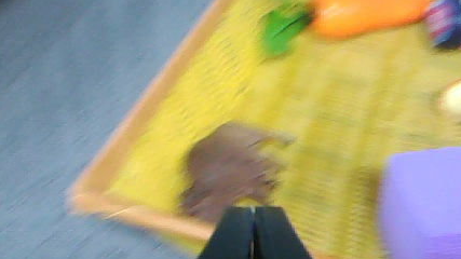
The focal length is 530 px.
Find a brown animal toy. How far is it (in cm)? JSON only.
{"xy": [229, 171], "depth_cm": 31.3}
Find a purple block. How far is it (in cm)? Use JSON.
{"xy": [459, 230], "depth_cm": 25.5}
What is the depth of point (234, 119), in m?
0.391
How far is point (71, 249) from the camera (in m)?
0.318
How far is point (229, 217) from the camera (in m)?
0.105
